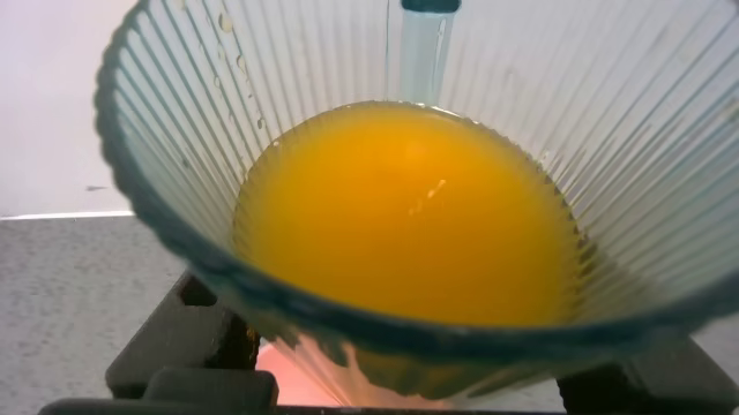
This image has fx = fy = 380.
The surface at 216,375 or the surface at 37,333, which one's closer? the surface at 216,375
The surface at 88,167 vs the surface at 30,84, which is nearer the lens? The surface at 30,84 is closest.
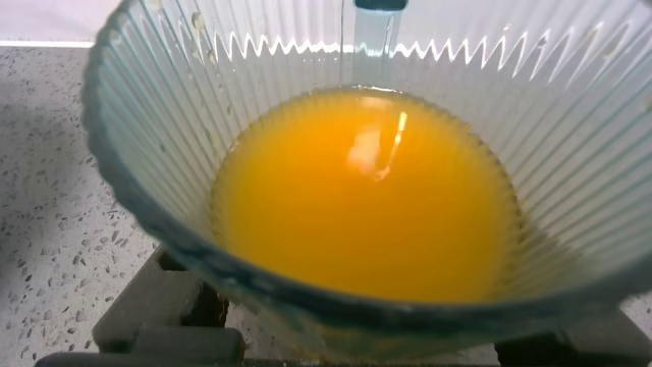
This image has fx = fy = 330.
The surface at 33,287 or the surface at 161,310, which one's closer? the surface at 161,310
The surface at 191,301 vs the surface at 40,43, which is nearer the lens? The surface at 191,301 is closest.
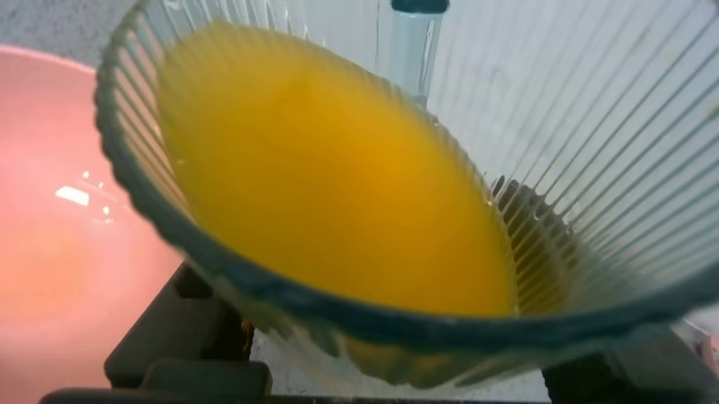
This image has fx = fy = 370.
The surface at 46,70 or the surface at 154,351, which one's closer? the surface at 154,351
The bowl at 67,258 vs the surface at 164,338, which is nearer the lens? The surface at 164,338 is closest.
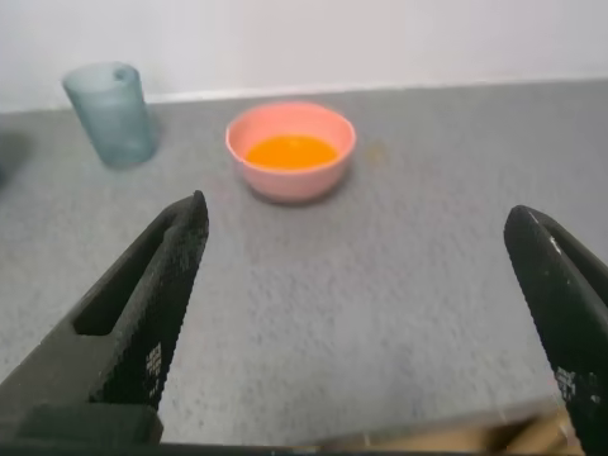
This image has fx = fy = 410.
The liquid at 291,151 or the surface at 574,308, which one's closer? the surface at 574,308
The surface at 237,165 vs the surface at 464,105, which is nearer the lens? The surface at 237,165 is closest.
